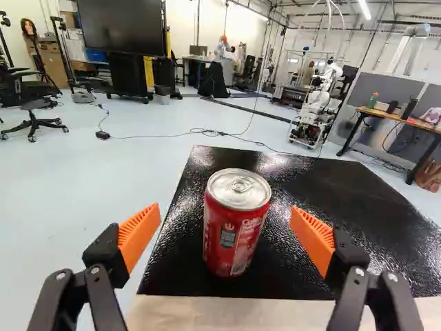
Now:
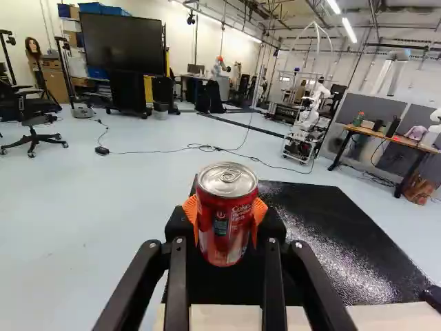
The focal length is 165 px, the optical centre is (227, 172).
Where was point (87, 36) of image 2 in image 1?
[84, 16]
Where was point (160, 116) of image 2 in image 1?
[161, 100]
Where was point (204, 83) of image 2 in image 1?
[207, 65]
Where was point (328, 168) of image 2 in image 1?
[336, 153]
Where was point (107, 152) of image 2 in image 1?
[108, 136]
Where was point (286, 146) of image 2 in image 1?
[293, 130]
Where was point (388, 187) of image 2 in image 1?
[400, 174]
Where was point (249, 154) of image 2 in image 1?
[254, 139]
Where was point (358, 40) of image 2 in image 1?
[372, 17]
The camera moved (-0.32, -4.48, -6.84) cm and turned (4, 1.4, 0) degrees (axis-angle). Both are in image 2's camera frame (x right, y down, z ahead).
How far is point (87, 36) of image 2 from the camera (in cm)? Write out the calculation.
Match in image 1: (84, 16)
Lens distortion: too large to triangulate
Estimated depth ≈ 287.8 cm
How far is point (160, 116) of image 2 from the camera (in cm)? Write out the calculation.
Match in image 1: (161, 100)
Lens distortion: small
Corrected for the turn = (161, 100) rotated by (-4, -1.4, 0) degrees = (158, 113)
Disparity in y = 113 - 116 = -3 px, too small to triangulate
Estimated depth ≈ 389.5 cm
